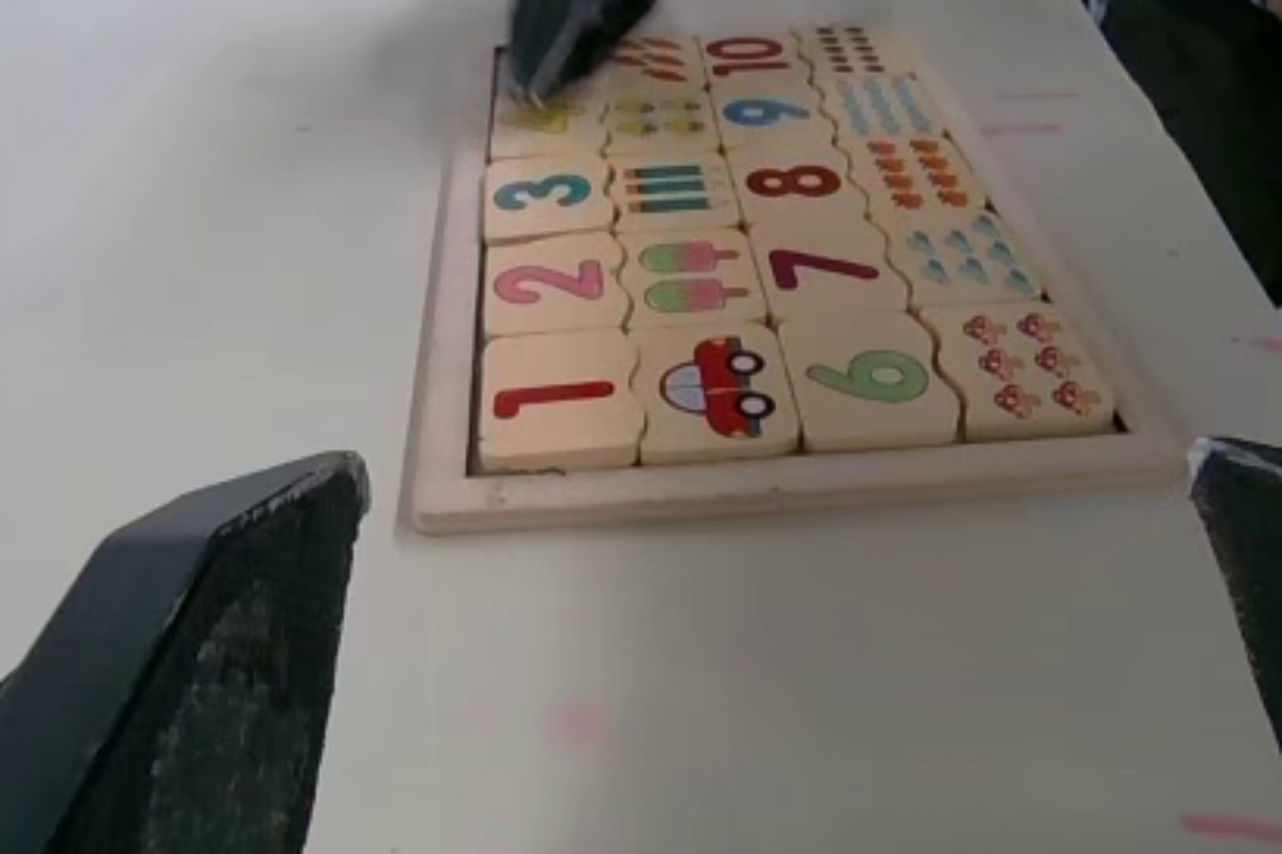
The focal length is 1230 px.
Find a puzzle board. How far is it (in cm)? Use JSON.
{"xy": [745, 279], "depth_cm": 24.8}
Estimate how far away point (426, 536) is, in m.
0.196
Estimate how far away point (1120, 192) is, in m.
0.290
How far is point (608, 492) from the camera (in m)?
0.201
